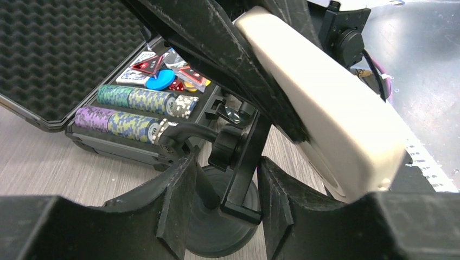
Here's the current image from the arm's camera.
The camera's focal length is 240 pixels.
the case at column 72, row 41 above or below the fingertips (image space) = above
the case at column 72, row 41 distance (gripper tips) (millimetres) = 443
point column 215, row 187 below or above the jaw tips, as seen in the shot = below
